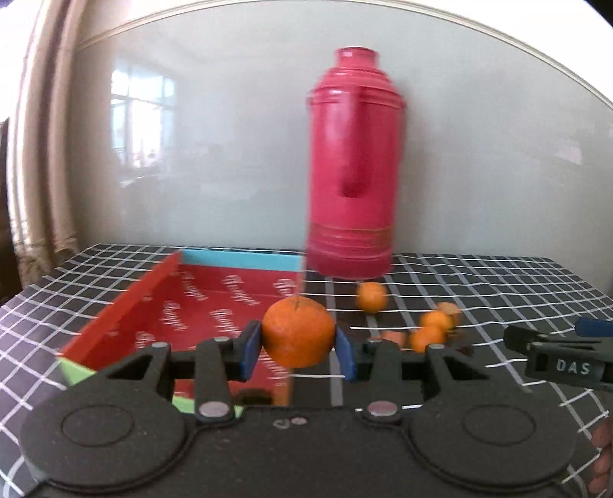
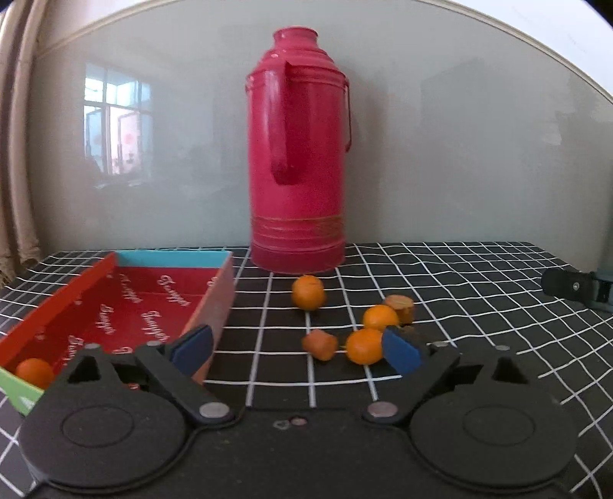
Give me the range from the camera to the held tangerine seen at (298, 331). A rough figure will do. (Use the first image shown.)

It's 13 cm away.

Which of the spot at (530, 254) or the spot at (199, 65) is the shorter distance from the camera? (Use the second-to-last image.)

The closer one is the spot at (199, 65).

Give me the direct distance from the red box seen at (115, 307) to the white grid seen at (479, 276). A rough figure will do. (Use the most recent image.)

It's about 51 cm.

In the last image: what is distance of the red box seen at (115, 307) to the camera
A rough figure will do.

29 cm or so.

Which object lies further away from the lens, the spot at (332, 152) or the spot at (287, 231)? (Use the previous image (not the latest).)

The spot at (287, 231) lies farther out.

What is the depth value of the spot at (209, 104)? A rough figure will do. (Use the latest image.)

45 cm, roughly.

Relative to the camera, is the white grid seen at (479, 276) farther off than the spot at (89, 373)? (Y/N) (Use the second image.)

Y

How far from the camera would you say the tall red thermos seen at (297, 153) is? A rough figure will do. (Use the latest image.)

34 cm from the camera.

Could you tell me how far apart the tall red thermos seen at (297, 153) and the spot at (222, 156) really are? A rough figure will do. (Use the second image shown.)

About 21 cm, straight-line.

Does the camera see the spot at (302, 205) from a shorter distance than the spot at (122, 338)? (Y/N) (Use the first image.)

N

